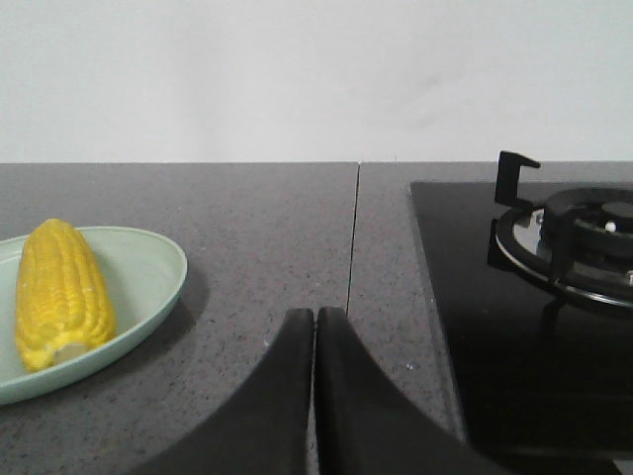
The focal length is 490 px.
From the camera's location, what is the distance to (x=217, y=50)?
624 mm

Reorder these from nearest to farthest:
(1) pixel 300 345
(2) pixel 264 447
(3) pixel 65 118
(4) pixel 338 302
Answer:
(2) pixel 264 447
(1) pixel 300 345
(4) pixel 338 302
(3) pixel 65 118

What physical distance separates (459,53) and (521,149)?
144 millimetres

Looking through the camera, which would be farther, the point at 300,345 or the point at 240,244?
the point at 240,244

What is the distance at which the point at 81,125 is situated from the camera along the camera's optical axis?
0.68 m

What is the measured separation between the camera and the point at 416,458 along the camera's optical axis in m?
0.06

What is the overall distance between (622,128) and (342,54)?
350mm

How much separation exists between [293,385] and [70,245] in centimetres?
30.4

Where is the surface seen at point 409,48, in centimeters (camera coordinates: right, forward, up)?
(11.6, 59.6, 21.4)

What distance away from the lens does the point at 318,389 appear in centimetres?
9.6

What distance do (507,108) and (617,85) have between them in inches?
4.87

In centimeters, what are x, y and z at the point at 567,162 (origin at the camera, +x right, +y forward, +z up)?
(31.7, 61.7, 7.8)

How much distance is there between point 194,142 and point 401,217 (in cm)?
34.0

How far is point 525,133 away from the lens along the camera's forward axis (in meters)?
0.61

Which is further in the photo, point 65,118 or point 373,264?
point 65,118

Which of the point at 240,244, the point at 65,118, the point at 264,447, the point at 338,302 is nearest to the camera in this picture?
the point at 264,447

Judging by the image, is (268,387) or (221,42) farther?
(221,42)

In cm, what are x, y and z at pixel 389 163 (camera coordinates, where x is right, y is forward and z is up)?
(9.8, 64.0, 8.0)

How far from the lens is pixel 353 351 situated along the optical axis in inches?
3.67

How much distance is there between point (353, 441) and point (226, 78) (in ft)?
2.04

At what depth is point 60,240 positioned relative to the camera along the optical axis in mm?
342

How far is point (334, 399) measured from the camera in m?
0.08

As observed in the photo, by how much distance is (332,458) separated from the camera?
68 mm
